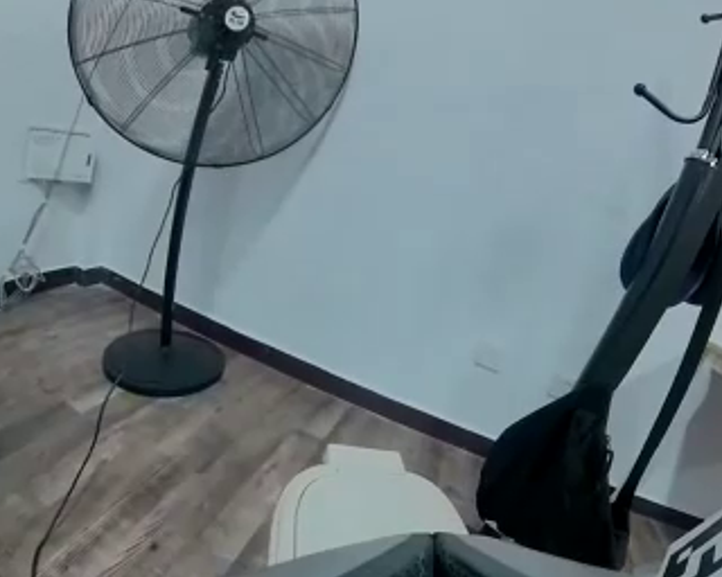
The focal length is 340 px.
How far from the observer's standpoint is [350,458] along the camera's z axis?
1.329 ft

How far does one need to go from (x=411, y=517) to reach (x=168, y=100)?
3.805ft

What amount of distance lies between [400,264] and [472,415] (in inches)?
24.24

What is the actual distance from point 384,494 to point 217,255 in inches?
49.71

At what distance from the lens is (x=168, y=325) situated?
3.816 ft

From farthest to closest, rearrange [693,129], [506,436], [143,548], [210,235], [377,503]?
[210,235] → [693,129] → [143,548] → [506,436] → [377,503]

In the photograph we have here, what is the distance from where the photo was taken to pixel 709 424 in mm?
844

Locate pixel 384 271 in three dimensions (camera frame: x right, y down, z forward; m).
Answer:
(0.080, -0.060, 1.196)

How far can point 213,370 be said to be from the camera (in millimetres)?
1182

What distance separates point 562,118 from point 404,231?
2.099 feet

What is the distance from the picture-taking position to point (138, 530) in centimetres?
57.4

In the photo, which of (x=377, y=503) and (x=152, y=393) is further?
(x=152, y=393)

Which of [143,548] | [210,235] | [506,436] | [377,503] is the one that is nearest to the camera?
[377,503]

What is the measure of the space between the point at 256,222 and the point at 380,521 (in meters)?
1.201

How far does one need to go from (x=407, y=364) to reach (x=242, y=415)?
59.0cm

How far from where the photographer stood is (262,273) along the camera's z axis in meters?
1.346

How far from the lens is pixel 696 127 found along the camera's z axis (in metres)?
0.807

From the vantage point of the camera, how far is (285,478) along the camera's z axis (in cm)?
83.0

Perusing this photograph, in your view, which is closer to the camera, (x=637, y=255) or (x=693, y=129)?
(x=637, y=255)

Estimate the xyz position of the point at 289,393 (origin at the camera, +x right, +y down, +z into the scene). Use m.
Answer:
(-0.270, 0.377, 1.232)

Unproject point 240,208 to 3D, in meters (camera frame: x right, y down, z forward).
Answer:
(-0.463, -0.312, 1.344)

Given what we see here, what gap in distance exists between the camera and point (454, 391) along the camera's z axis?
1.165 metres

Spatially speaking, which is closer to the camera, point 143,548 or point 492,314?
point 143,548
